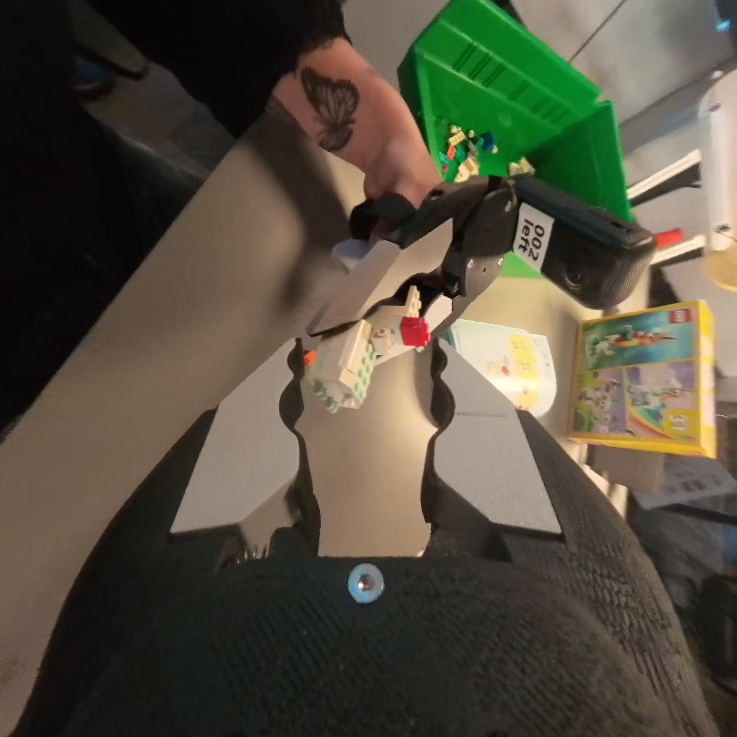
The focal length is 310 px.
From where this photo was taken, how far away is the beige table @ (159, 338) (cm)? 20 centimetres
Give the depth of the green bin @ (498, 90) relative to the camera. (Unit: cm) 34 centimetres
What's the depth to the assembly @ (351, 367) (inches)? 6 inches
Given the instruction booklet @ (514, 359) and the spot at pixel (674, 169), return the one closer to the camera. The instruction booklet @ (514, 359)
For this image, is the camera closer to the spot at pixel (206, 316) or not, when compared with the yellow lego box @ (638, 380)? Yes
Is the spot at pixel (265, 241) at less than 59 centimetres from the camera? Yes
